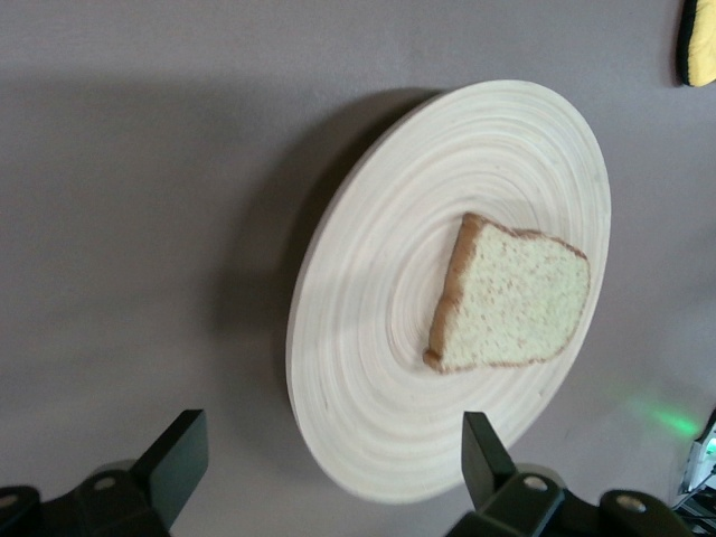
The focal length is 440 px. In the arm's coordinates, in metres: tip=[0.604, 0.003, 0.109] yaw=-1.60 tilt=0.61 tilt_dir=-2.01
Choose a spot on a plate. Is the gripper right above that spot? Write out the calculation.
Plate: pixel (500, 150)
Spot straight below the gripper: (240, 331)
Gap right in the image ≈ 0.180 m
Gap up in the image ≈ 0.095 m
Image right, in the arm's axes = (cos(yaw), sin(yaw)) = (cos(-1.60), sin(-1.60)) = (-0.029, -1.000)
Image up, in the arm's axes = (-sin(yaw), cos(yaw)) = (1.000, -0.029)
Move = gap right × image right + gap up × image up = 0.180 × (-0.029, -1.000) + 0.095 × (1.000, -0.029) = (0.090, -0.183) m
New position = tip + move = (0.604, 0.003) + (0.090, -0.183) = (0.694, -0.180) m
Distance to move = √(0.090² + (-0.183)²) = 0.204 m
Lined up (within 0.02 m)? 0.204 ≥ 0.02, so no
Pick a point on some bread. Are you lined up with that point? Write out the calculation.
Bread: pixel (510, 307)
Spot straight below the gripper: (240, 331)
Gap right in the image ≈ 0.201 m
Gap up in the image ≈ -0.022 m, ignoring height (the point only appears above the landing spot because of the viewpoint)
Image right, in the arm's axes = (cos(yaw), sin(yaw)) = (cos(-1.60), sin(-1.60)) = (-0.029, -1.000)
Image up, in the arm's axes = (-sin(yaw), cos(yaw)) = (1.000, -0.029)
Move = gap right × image right + gap up × image up = 0.201 × (-0.029, -1.000) + (-0.022) × (1.000, -0.029) = (-0.028, -0.200) m
New position = tip + move = (0.604, 0.003) + (-0.028, -0.200) = (0.576, -0.197) m
Distance to move = √((-0.028)² + (-0.200)²) = 0.202 m
Lined up (within 0.02 m)? 0.202 ≥ 0.02, so no
